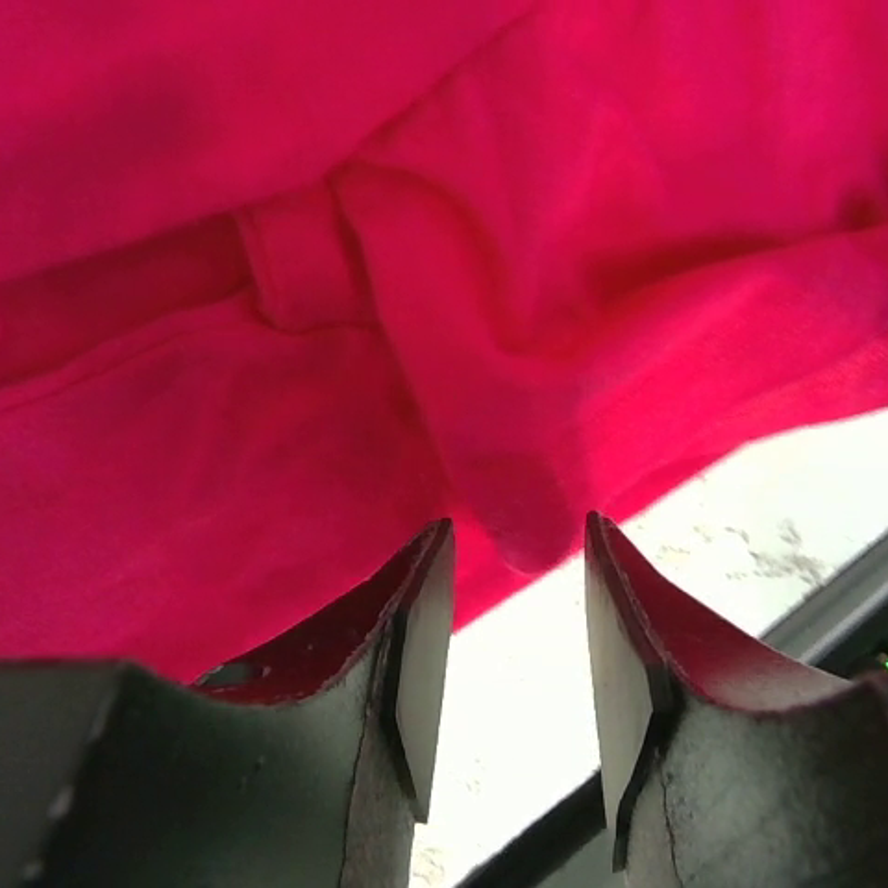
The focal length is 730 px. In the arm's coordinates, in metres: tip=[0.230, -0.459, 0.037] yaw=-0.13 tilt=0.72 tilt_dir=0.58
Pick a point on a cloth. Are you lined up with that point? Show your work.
Cloth: at (300, 278)
Spot straight below the gripper: (507, 531)
Offset right in the image ≈ -0.034 m
Offset up in the image ≈ 0.056 m
Image right, in the arm's axes = (cos(yaw), sin(yaw)) = (cos(-0.13), sin(-0.13)) = (0.992, -0.130)
Image up, in the arm's axes = (-sin(yaw), cos(yaw)) = (0.130, 0.992)
Move = offset right · image right + offset up · image up = -0.034 · (0.992, -0.130) + 0.056 · (0.130, 0.992) = (-0.026, 0.060) m
Goal = tip + move = (0.230, -0.459) + (-0.026, 0.060) = (0.204, -0.399) m
Length of the move = √((-0.026)² + 0.060²) = 0.065 m
Lined up (within 0.02 m)? 0.065 ≥ 0.02, so no
